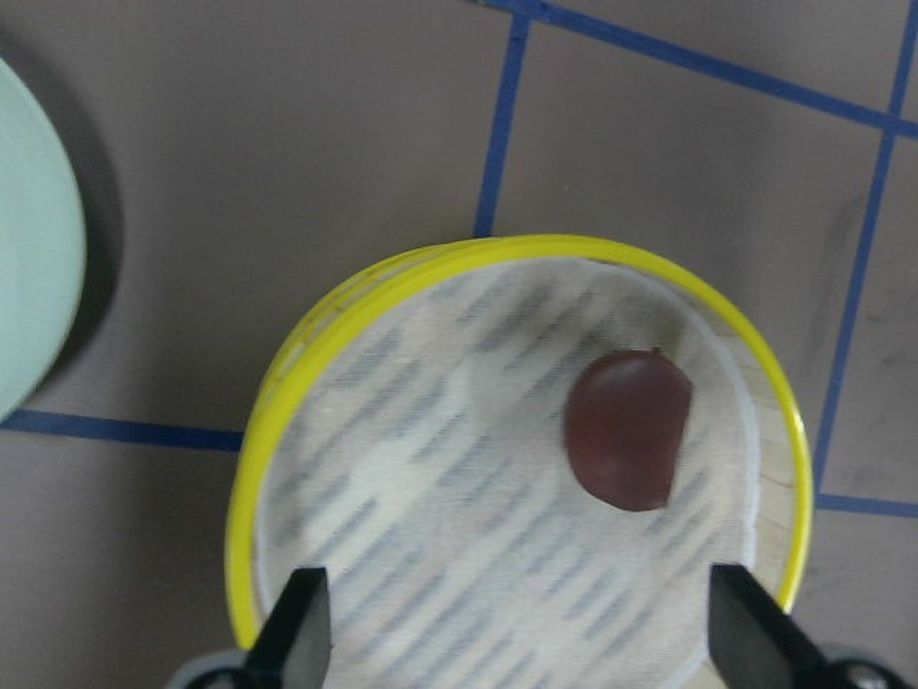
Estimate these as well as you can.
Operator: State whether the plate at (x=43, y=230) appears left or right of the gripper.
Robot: Looks like left.
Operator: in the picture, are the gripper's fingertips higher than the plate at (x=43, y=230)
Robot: No.
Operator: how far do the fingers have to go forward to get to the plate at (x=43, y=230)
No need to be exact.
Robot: The plate at (x=43, y=230) is 14cm ahead.
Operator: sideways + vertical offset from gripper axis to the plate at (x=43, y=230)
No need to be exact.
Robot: It's 19cm to the left and 9cm up.
